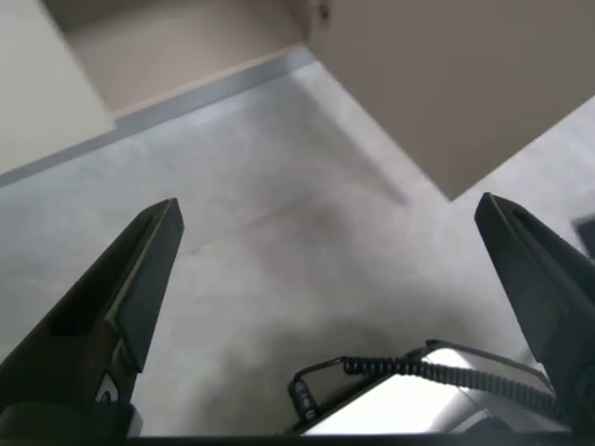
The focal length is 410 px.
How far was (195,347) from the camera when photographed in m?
0.652

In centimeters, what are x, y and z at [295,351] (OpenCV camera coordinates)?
(-0.3, 21.5, 67.7)

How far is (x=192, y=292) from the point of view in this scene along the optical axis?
67.6 centimetres

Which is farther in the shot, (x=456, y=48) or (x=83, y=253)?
(x=83, y=253)

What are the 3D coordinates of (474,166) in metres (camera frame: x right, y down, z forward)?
(0.247, -0.079, 0.564)

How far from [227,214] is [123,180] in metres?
0.195

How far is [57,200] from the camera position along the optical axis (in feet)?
2.289

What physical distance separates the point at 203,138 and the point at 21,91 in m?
0.307

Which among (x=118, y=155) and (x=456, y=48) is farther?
(x=118, y=155)

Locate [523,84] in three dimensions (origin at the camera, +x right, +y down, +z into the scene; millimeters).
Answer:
(247, -151, 438)

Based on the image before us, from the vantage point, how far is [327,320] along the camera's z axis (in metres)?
0.694

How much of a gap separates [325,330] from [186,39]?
1.780 feet

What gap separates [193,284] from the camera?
68.0cm

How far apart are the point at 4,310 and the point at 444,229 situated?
77.0 centimetres

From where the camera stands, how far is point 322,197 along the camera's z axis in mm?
749

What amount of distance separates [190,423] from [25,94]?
518 millimetres

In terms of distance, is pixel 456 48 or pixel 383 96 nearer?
pixel 456 48

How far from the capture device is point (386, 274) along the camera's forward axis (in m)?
0.727

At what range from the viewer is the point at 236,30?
697mm

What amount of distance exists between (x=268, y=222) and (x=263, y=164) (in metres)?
0.112

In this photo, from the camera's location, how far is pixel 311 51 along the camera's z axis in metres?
0.730
